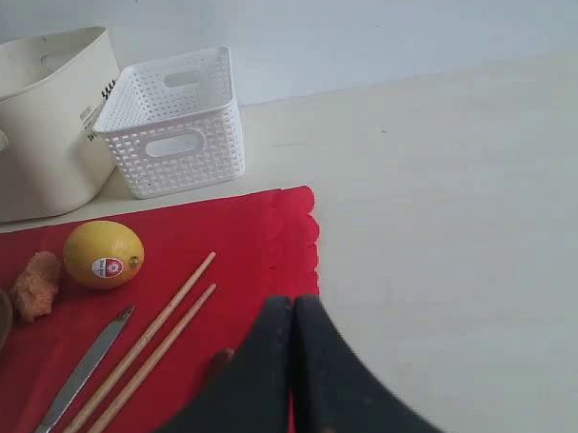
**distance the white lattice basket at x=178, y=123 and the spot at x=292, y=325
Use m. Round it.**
0.40

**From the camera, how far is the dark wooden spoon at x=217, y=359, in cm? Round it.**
33

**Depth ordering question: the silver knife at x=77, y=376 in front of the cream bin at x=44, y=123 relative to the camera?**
yes

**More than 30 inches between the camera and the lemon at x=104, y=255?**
no

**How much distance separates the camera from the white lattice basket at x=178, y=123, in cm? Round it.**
47

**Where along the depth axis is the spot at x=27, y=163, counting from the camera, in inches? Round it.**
19

